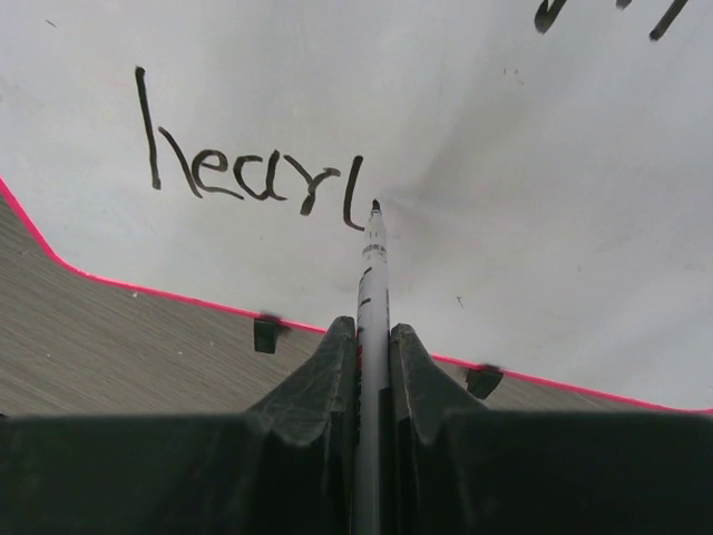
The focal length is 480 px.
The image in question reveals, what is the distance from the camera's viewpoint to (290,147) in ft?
0.599

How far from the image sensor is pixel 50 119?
197mm

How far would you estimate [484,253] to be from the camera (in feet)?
0.688

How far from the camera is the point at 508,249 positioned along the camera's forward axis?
0.203 m

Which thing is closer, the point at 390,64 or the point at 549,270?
the point at 390,64

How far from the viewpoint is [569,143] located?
0.506 feet

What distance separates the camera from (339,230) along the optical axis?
0.217 metres

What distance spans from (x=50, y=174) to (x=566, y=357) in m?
0.278

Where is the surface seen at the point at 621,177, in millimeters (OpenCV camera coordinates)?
(92, -31, 161)

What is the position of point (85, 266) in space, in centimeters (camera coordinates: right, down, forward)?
(-16.0, 0.0, 29.4)

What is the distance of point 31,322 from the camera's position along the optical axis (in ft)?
1.129

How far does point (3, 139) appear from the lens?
0.214 m

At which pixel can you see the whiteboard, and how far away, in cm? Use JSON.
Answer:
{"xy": [609, 200], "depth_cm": 17.0}

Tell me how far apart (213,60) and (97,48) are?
4.0 cm

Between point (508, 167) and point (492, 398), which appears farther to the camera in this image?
point (492, 398)

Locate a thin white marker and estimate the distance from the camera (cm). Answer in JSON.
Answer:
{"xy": [373, 262], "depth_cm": 16.1}

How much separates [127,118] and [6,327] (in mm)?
243

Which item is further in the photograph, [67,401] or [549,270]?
[67,401]

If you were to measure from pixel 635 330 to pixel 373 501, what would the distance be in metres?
0.200
